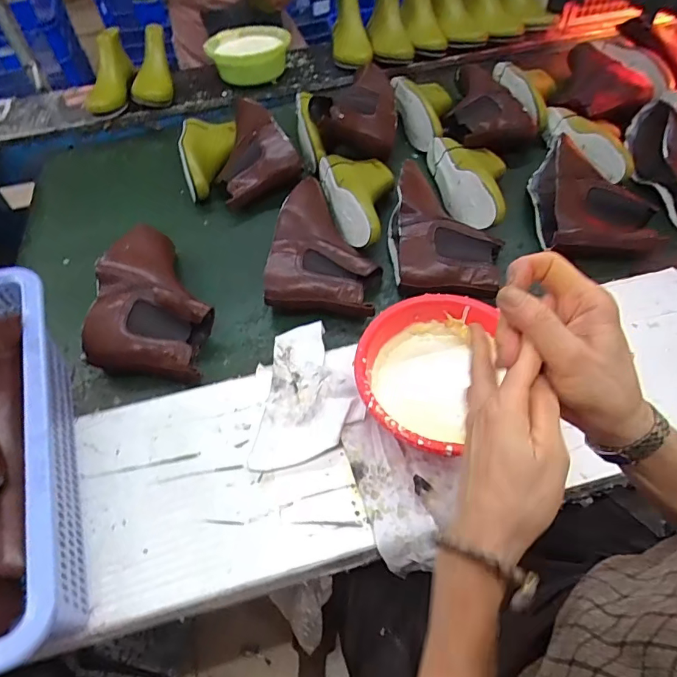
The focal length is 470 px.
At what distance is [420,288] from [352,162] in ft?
0.987

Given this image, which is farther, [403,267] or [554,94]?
[554,94]

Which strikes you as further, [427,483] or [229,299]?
[229,299]

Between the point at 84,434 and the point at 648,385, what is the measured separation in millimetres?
667

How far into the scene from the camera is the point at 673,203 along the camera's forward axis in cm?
75.7

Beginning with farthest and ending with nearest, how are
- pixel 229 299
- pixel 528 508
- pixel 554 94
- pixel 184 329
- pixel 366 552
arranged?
pixel 554 94, pixel 229 299, pixel 184 329, pixel 366 552, pixel 528 508

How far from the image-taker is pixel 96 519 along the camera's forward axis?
491mm

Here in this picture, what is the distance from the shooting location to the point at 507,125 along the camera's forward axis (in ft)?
2.867

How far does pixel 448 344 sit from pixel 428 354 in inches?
1.29

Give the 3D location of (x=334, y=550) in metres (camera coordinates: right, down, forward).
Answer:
(-0.004, 0.209, 0.464)

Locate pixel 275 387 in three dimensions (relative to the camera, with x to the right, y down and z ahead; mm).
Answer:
(-75, 58, 560)

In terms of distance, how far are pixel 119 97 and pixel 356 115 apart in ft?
1.847

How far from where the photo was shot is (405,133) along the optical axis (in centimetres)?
94.7

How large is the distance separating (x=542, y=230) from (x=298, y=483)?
1.868 feet

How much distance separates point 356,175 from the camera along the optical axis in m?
0.806

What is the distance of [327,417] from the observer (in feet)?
1.764

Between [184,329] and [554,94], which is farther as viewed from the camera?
[554,94]

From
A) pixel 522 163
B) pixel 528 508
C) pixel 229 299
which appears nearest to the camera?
pixel 528 508

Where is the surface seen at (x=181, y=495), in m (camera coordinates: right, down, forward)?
(-0.169, 0.168, 0.504)

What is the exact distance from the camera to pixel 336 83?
3.577 ft

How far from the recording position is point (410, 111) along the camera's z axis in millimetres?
925

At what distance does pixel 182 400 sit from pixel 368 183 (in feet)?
1.590

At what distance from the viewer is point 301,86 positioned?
108.3 centimetres
